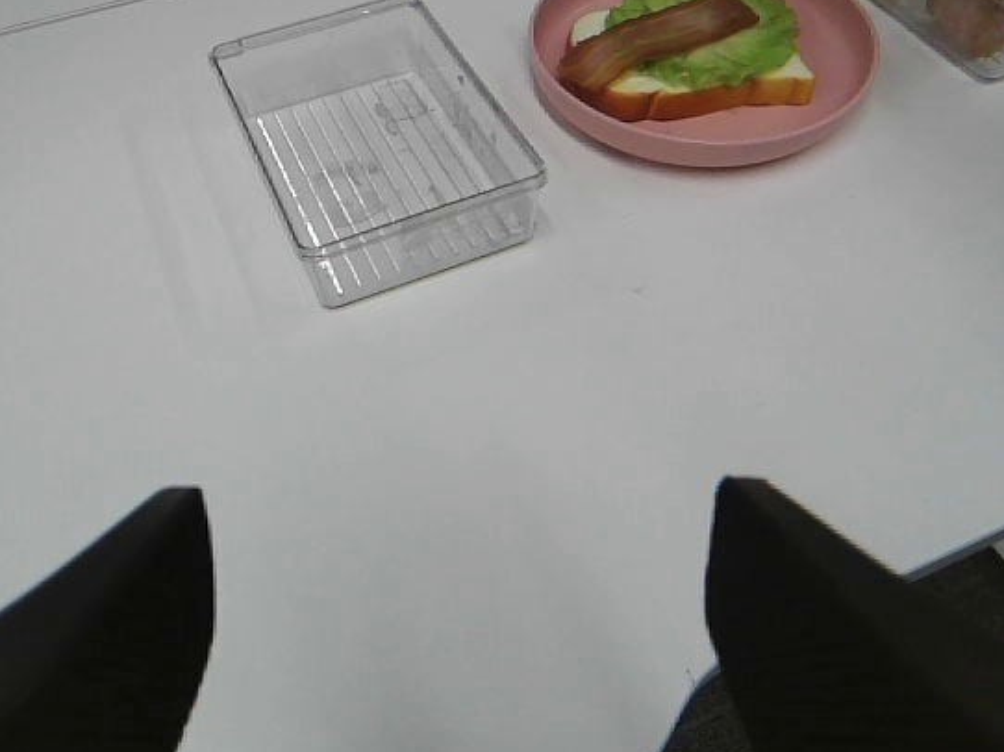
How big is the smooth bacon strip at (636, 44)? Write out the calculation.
Actual size: about 12.5 cm
Opposite edges: (558, 77), (741, 1)
Size in the image = sqrt((741 - 558)^2 + (77 - 1)^2) = 198 px
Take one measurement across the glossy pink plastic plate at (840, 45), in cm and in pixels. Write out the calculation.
Actual size: about 20.3 cm
Opposite edges: (532, 55), (878, 55)
Size in the image = 878 - 532 = 346 px
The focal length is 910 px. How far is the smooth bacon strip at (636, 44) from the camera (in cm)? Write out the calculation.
Depth = focal length * actual size / size in the image = 910 * 12.5 / 198 = 57.4 cm
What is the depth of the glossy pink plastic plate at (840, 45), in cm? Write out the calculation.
Depth = focal length * actual size / size in the image = 910 * 20.3 / 346 = 53.4 cm
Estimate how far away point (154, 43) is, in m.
0.631
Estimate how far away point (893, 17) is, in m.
0.617
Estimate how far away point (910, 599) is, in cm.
8.7
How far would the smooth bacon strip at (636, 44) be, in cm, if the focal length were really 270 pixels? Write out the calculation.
Depth = focal length * actual size / size in the image = 270 * 12.5 / 198 = 17.0 cm
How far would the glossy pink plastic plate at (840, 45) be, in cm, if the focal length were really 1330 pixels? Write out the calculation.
Depth = focal length * actual size / size in the image = 1330 * 20.3 / 346 = 78.0 cm
